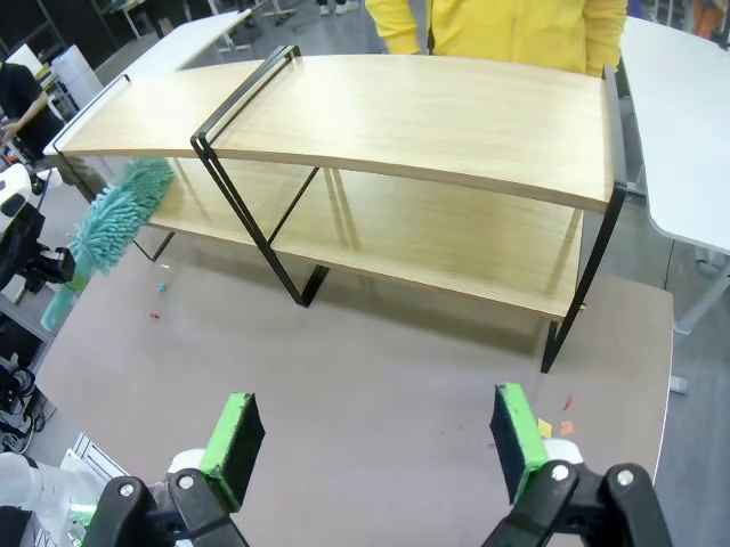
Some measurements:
Along the viewing direction, how far away is the point at (x=350, y=323)? A rough figure will do. Reply in plain English.
Answer: 0.66 m from the camera.
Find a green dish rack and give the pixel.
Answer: I don't see any green dish rack in this image.
Distance of the point at (x=285, y=154) relative to the point at (x=414, y=82)? A rough figure will do. Reply in plain English.
Answer: Approximately 0.16 m.
I need the actual distance from the rack at pixel (x=434, y=127) to the point at (x=572, y=101), not the on-screen one. A rough figure will do. Reply in plain English.
Answer: Straight line: 0.14 m.
